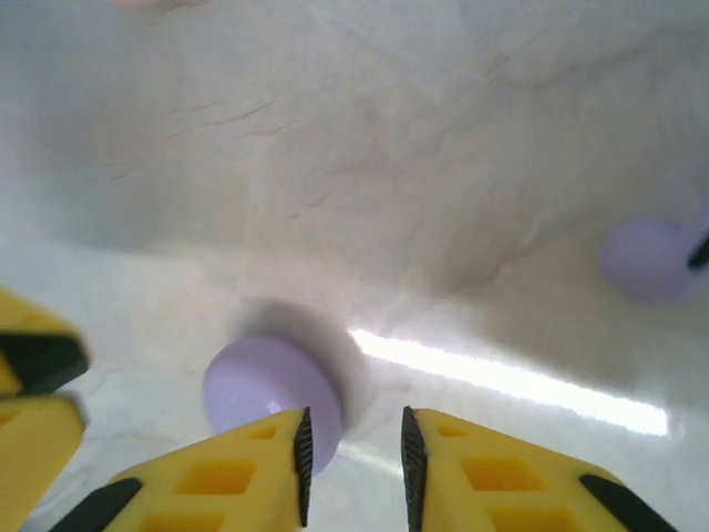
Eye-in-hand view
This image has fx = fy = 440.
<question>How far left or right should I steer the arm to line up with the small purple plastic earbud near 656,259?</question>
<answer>Right: 5.1 centimeters</answer>
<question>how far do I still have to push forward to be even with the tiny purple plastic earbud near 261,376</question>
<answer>3.2 centimeters</answer>
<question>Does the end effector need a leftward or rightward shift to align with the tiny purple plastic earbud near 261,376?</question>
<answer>Left</answer>
